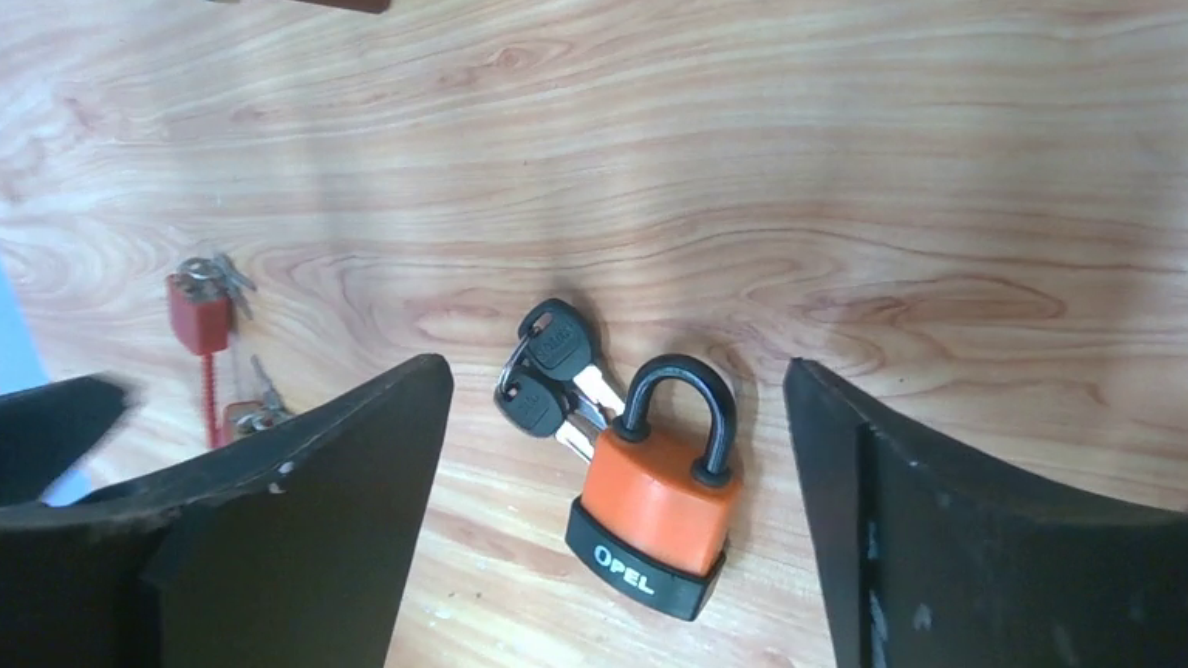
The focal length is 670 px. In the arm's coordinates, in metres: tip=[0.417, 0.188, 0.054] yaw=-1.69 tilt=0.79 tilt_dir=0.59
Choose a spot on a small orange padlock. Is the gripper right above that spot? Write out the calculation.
Small orange padlock: at (655, 506)
Spot straight below the gripper: (696, 324)
Gap right in the picture ≈ -0.001 m
Gap up in the picture ≈ -0.045 m
Picture right, in the arm's axes = (cos(yaw), sin(yaw)) = (cos(-1.69), sin(-1.69)) = (-0.119, -0.993)
Picture up, in the arm's axes = (-sin(yaw), cos(yaw)) = (0.993, -0.119)
Move = gap right × picture right + gap up × picture up = -0.001 × (-0.119, -0.993) + (-0.045) × (0.993, -0.119) = (-0.045, 0.006) m
Goal = tip + move = (0.417, 0.188) + (-0.045, 0.006) = (0.372, 0.194) m
Length of the move = √((-0.045)² + 0.006²) = 0.045 m
Lined up (within 0.02 m)? 0.045 ≥ 0.02, so no
